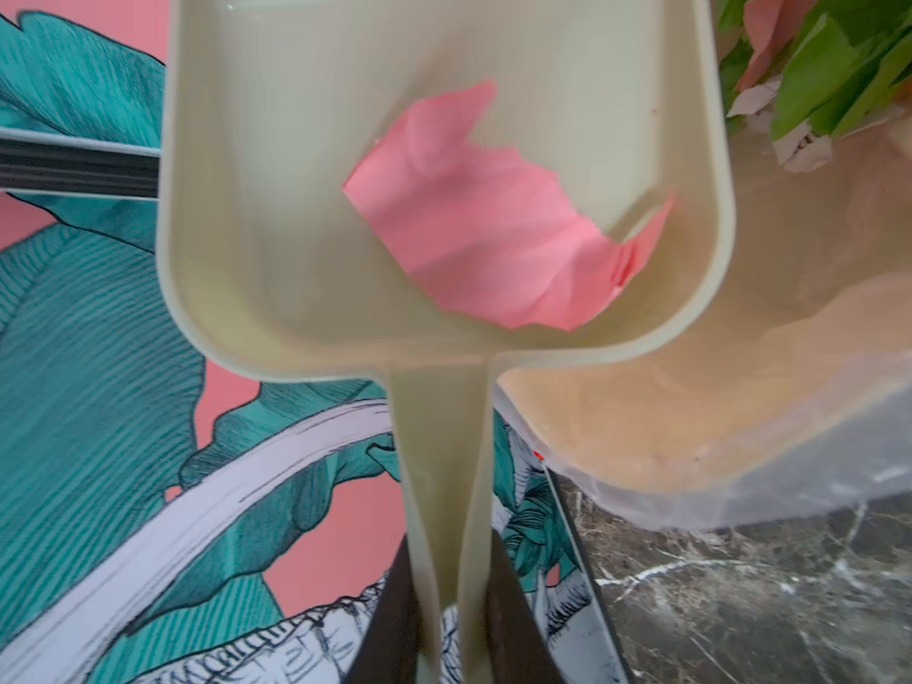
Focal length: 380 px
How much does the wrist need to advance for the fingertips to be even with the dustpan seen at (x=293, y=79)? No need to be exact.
Around 7cm.
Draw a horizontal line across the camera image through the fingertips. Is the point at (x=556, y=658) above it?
No.
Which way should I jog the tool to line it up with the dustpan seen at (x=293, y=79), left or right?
Left.
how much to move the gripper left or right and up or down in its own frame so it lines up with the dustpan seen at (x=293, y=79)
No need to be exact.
Left 4cm; up 10cm.
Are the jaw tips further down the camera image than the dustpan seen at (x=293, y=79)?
Yes.
